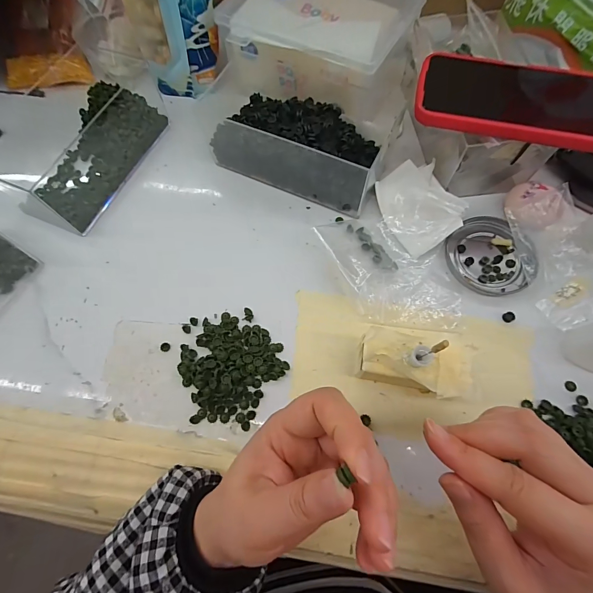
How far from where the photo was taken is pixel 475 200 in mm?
346

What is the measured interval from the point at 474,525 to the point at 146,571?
0.583 ft

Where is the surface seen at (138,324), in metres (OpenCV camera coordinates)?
(-0.144, 0.025, 0.308)

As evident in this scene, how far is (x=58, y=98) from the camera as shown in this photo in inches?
17.20

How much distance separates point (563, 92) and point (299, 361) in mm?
506

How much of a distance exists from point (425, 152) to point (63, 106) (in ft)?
1.51

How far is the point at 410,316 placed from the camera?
286 millimetres

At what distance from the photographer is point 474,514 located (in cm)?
16.5

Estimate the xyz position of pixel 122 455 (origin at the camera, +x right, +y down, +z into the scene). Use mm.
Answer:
(-134, 122, 260)

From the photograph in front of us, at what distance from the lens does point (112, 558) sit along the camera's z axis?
0.696ft

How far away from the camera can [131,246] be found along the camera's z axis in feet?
1.10

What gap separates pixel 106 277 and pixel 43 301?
0.200 feet

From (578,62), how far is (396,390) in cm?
39.4

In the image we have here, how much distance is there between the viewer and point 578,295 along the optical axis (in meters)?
0.30

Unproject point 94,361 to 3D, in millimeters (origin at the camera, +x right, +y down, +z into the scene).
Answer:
(-176, 57, 295)

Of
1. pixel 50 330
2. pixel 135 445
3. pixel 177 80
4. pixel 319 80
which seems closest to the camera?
pixel 135 445

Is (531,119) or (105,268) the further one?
(531,119)

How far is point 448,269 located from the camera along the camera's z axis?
314 millimetres

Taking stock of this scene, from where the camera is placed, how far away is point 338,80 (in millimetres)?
332

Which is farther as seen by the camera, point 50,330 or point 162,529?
point 50,330

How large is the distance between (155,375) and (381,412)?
192 millimetres

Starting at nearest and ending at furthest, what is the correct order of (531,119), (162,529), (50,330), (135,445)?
1. (162,529)
2. (135,445)
3. (50,330)
4. (531,119)

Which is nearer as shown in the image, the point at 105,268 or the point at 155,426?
the point at 155,426
